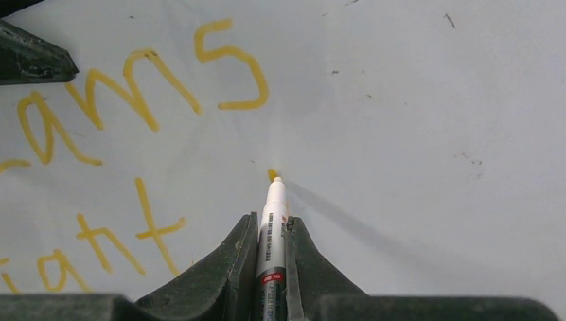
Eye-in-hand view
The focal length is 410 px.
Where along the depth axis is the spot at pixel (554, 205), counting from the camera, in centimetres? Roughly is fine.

21cm.

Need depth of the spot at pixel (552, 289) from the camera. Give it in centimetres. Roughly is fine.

24cm.

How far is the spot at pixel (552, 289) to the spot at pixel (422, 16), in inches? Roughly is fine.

7in.

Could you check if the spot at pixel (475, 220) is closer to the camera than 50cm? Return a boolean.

True

